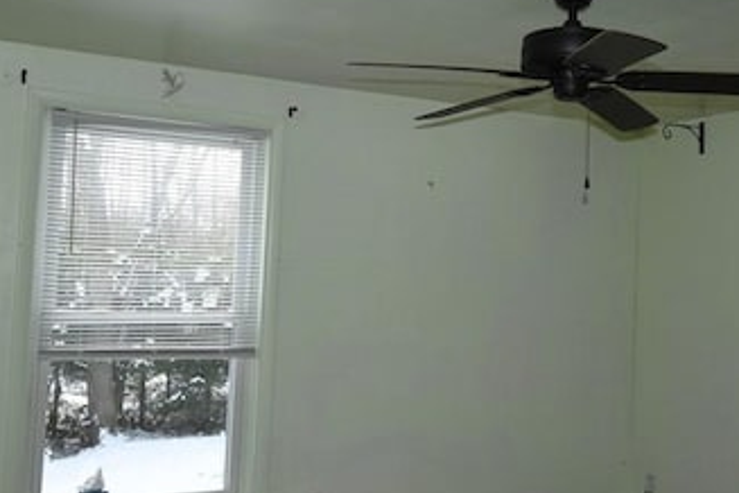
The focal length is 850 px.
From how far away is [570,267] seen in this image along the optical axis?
4.81 m

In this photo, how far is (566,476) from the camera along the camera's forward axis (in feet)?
15.7

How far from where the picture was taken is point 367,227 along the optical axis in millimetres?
4318

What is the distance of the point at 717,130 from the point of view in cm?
447

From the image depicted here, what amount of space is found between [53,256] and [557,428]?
2.78m

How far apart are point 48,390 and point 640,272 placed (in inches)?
128

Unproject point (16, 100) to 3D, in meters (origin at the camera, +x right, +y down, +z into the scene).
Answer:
(-1.46, -0.61, 3.68)

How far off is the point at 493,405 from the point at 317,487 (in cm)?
105

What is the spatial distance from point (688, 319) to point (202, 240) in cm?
266

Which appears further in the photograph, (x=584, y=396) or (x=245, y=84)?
(x=584, y=396)

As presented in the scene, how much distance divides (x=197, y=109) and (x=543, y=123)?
193 cm

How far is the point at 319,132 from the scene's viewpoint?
4.22 m

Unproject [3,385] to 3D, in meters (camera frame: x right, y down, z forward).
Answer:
(-1.49, 0.57, 3.65)

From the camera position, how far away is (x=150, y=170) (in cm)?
393

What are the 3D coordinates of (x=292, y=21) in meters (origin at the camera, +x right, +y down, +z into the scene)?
(-0.28, -0.83, 3.15)

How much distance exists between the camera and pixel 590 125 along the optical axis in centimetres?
485

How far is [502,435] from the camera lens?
15.1 feet

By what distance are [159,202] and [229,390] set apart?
0.94m

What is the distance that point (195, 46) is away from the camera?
141 inches

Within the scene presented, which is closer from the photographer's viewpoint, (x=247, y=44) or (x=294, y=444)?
(x=247, y=44)
